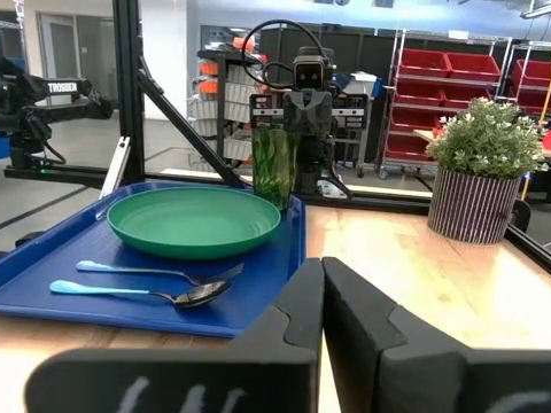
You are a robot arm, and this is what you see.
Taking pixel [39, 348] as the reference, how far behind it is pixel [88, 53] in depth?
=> Roughly 440.7 cm
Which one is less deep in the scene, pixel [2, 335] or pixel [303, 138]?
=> Pixel [2, 335]
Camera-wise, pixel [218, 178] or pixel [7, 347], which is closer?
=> Pixel [7, 347]
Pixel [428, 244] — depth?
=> Roughly 58.9 cm
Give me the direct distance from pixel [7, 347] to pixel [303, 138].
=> Roughly 54.5 cm
